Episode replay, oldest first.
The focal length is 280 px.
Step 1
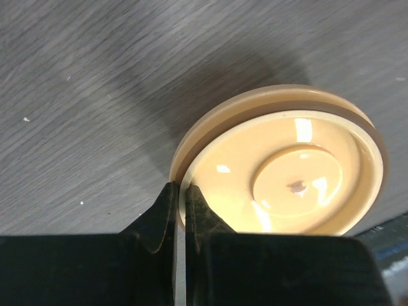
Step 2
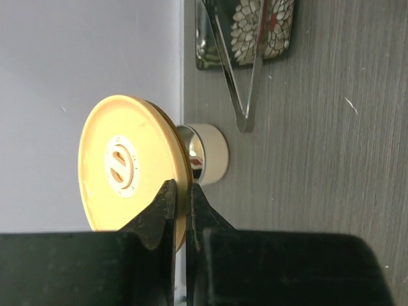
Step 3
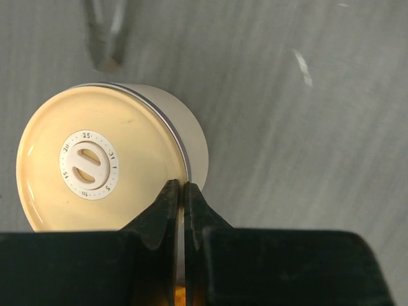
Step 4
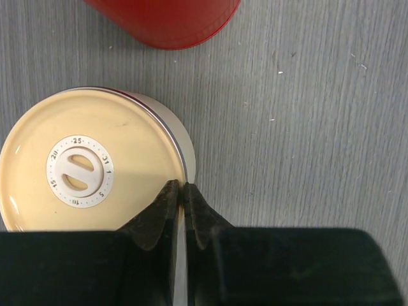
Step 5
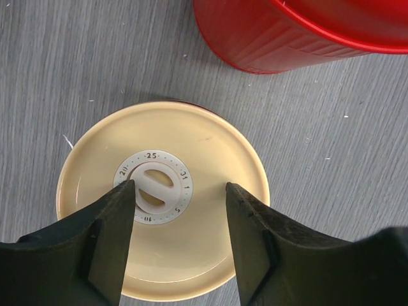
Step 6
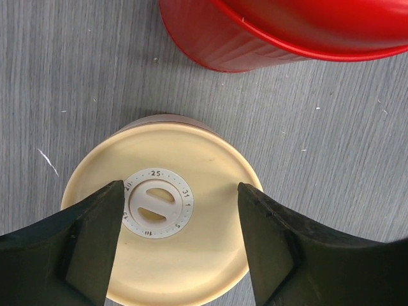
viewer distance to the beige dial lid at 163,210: 0.151 m
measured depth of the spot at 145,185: 0.146 m
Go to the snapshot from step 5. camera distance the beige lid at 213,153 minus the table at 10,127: -0.059 m
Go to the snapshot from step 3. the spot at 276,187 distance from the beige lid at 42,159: 0.163 m
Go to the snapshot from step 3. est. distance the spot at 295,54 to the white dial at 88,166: 0.152 m
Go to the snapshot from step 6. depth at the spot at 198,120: 0.200 m
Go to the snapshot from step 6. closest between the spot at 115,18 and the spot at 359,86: The spot at 115,18
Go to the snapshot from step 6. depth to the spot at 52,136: 0.202 m
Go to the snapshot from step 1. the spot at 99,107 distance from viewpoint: 0.157 m
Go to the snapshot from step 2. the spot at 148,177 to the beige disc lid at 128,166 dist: 0.019 m
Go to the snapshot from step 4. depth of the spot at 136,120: 0.149 m
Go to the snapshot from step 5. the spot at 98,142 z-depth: 0.139 m
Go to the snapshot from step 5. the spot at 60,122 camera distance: 0.208 m
